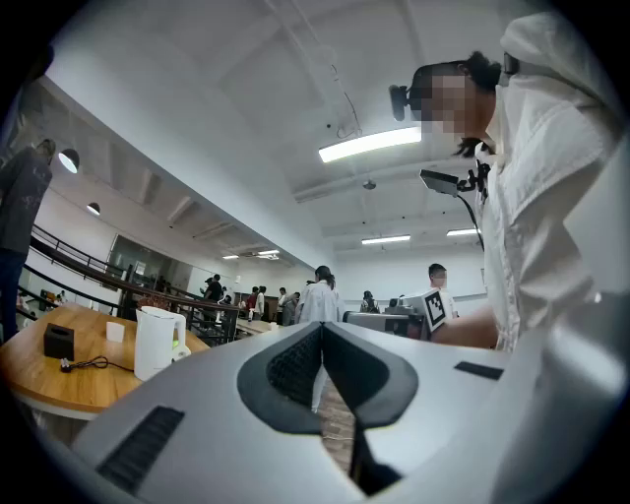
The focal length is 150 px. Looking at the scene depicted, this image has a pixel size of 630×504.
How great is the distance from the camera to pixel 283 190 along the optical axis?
3004mm

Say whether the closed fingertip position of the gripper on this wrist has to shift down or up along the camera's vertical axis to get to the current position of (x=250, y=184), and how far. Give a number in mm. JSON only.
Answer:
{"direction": "up", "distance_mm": 1177}

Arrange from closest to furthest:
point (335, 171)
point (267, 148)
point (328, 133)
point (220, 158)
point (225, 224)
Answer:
point (220, 158), point (328, 133), point (267, 148), point (335, 171), point (225, 224)

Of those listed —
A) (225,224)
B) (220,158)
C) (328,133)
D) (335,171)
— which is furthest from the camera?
(225,224)

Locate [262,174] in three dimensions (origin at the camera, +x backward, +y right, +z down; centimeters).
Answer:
(-248.1, -100.5, -141.5)

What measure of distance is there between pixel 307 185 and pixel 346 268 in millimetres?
3146

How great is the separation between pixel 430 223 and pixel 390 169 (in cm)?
211.3

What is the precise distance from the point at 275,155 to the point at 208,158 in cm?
133.6

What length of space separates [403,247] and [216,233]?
7087 millimetres

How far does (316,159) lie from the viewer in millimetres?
2613

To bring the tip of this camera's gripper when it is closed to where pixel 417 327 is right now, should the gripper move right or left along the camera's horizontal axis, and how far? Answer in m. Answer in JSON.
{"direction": "right", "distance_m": 0.151}

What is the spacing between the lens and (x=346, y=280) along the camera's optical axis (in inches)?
197.68

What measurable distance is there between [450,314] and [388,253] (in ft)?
12.384

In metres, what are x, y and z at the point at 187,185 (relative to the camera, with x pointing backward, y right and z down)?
(-1.323, -1.502, -0.765)

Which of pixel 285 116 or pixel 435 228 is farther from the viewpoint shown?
pixel 435 228

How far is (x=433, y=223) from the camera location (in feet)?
11.081

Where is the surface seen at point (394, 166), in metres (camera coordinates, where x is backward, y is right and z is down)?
(-2.398, 1.456, -1.591)

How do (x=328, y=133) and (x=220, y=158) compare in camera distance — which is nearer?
(x=220, y=158)

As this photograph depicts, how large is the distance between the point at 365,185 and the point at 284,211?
172.6 centimetres

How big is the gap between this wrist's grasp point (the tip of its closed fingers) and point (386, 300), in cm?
489.8

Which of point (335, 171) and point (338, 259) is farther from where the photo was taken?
point (338, 259)

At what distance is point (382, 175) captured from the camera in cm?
263.5

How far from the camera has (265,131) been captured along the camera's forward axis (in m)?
2.115

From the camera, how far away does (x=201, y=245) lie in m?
5.924

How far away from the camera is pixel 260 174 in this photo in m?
2.447

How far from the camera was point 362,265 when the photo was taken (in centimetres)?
498.6

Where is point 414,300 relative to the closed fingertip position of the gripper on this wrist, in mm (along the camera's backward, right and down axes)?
(-117, 164, 34)
